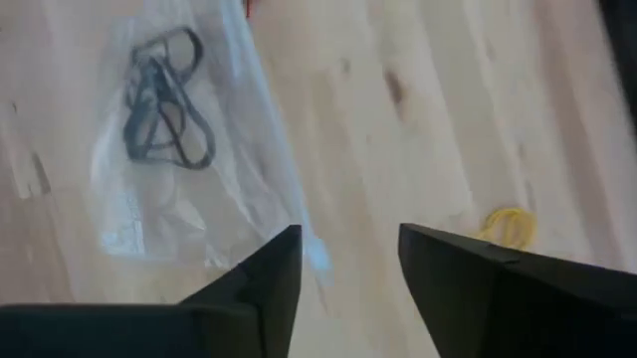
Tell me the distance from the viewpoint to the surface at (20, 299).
Estimated at 199 millimeters.

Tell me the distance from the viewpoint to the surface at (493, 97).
Estimated at 274 millimeters.

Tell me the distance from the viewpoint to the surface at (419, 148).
Estimated at 258 millimeters.

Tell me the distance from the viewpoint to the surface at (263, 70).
Estimated at 237 millimeters.

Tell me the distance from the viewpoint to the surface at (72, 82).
Estimated at 212 millimeters.

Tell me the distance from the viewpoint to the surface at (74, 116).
Estimated at 211 millimeters.

